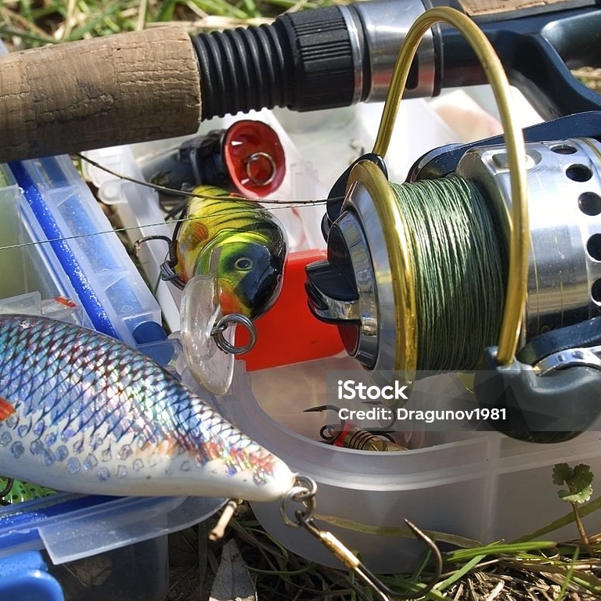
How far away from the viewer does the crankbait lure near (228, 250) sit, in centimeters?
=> 31.3
